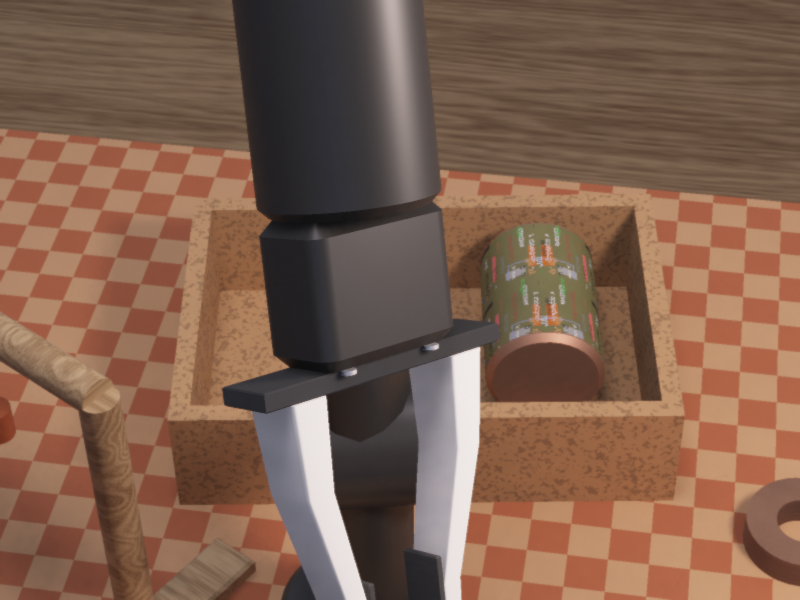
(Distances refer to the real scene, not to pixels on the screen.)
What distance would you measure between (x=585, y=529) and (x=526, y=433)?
2.93 inches

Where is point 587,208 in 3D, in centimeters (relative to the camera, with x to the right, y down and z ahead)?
(12.3, -6.0, 121.8)

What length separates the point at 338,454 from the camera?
2.972ft

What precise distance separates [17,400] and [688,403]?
16.95 inches

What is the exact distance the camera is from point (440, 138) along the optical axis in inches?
102.22

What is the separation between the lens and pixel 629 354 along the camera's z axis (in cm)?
121.8

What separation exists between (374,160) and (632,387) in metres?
0.687

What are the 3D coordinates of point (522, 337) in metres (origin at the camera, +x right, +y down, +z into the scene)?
(0.074, 0.023, 1.130)

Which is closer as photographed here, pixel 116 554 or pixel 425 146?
pixel 425 146

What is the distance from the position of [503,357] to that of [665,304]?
0.348 feet

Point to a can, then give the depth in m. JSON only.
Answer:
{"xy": [541, 316], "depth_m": 1.138}

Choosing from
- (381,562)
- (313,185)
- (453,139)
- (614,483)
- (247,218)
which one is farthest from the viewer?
(453,139)

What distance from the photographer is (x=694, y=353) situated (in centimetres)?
122.2

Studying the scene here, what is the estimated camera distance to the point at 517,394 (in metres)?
1.159

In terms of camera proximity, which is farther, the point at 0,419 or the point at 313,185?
the point at 0,419

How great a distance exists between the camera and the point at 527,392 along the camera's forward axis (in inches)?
45.57

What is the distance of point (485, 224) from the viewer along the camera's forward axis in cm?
122.7

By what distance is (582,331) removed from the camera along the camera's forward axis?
113.9cm
